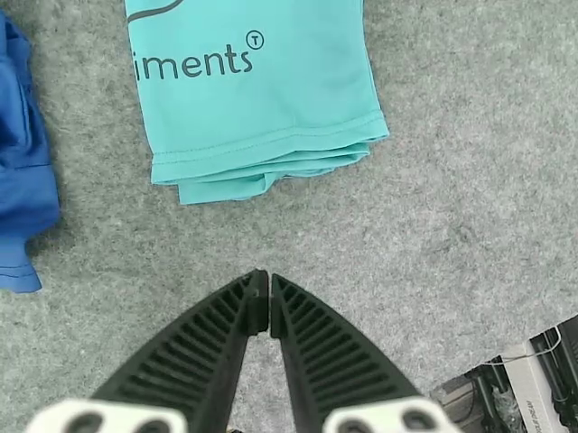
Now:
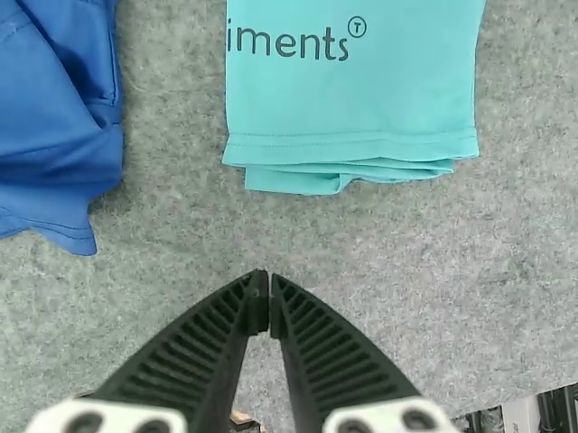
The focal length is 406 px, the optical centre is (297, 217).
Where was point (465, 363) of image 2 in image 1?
[429, 333]
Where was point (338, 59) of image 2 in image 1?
[243, 70]
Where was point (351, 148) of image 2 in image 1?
[269, 147]
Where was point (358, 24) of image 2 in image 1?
[255, 37]
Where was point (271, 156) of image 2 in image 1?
[196, 168]
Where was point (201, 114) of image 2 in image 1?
[128, 143]
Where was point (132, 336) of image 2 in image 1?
[98, 368]
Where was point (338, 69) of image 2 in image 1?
[244, 79]
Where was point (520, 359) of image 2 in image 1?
[481, 320]
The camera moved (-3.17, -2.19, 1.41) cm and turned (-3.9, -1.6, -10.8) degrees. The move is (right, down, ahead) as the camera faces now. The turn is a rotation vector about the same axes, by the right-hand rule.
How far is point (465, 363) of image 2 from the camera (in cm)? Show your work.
Same point in image 1: (429, 333)
Lens distortion: small
Corrected for the turn = (429, 333) rotated by (3.9, 1.6, 10.8) degrees = (418, 328)
Shift in x = 418 - 465 = -47 px
Pixels from centre = 418 - 297 = 121 px
Depth = (focal length * move right - pixels from centre * move ahead) / shift = (406 * (-3.17) - 121 * 1.41) / (-47) = (-1287.02 - 170.61) / (-47) = -1457.63 / (-47) = 31.0 cm
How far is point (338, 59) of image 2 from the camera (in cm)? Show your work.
Same point in image 1: (243, 70)
Lens distortion: small
Corrected for the turn = (243, 70) rotated by (3.9, 1.6, 10.8) degrees = (285, 32)
Shift in x = 285 - 338 = -53 px
Pixels from centre = 285 - 297 = -12 px
Depth = (focal length * move right - pixels from centre * move ahead) / shift = (406 * (-3.17) - (-12) * 1.41) / (-53) = (-1287.02 - (-16.92)) / (-53) = -1270.1 / (-53) = 24.0 cm
